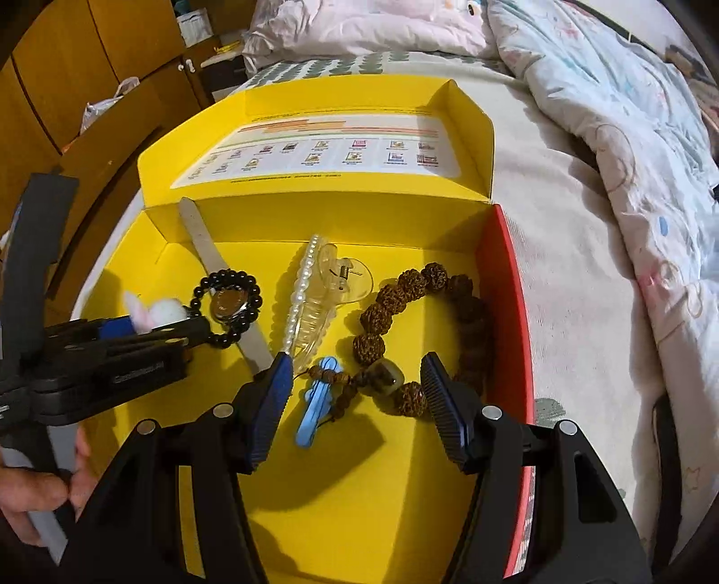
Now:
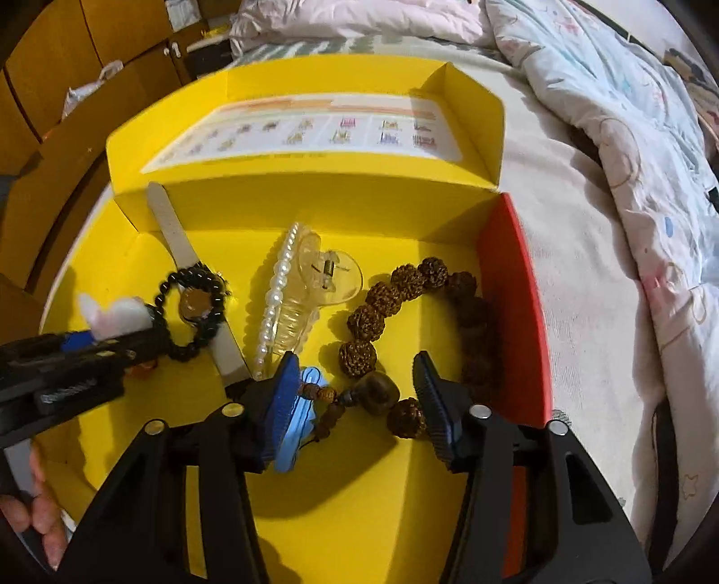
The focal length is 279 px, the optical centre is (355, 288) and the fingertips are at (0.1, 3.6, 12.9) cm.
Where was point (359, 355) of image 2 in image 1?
[370, 345]
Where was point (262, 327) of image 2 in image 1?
[288, 323]
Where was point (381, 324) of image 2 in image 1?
[389, 319]
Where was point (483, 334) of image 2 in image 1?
[480, 330]
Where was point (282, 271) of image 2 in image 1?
[304, 276]
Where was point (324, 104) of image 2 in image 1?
[337, 126]
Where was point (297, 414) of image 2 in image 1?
[316, 396]
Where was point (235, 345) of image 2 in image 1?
[263, 340]
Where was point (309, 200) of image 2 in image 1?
[327, 214]
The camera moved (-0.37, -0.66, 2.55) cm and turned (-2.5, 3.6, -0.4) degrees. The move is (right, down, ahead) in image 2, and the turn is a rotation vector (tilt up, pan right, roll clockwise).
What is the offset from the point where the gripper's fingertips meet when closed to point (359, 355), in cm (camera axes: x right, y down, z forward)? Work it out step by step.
Same point in image 1: (370, 345)
Lens distortion: small
With the camera's turn undone = (370, 345) rotated by (2.5, -3.6, 0.4) degrees = (352, 332)
Parallax in y = 332 - 355 = -23 px
Pixels from centre = 332 - 288 = 44 px
Depth = (focal length · move down - pixels from centre · move ahead) / parallax = (279 · (-0.66) - 44 · 2.55) / (-23) = (-184.14 - 112.2) / (-23) = -296.34 / (-23) = 12.9 cm
Right of the camera = (x - centre x) · depth / focal length = (359 - 355) · 12.9 / 279 = 0.2 cm
Down from the camera = (y - centre y) · depth / focal length = (355 - 288) · 12.9 / 279 = 3.1 cm
Offset = (right, down, depth) - fingertips = (0.2, 3.1, 12.9) - (0.1, 3.6, 12.9) = (0.1, -0.5, 0.0) cm
Would the fingertips close on that exact spot? yes
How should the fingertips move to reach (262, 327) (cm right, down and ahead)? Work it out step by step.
Same point in image 1: (288, 323)
Lens distortion: too large to triangulate
Depth by eye ≈ 13.6 cm
Right of the camera ≈ -4.7 cm
Down from the camera ≈ 2.0 cm
Offset = (right, down, depth) - fingertips = (-4.7, 2.0, 13.6) - (0.1, 3.6, 12.9) = (-4.8, -1.6, 0.7) cm
Would the fingertips close on that exact spot? maybe
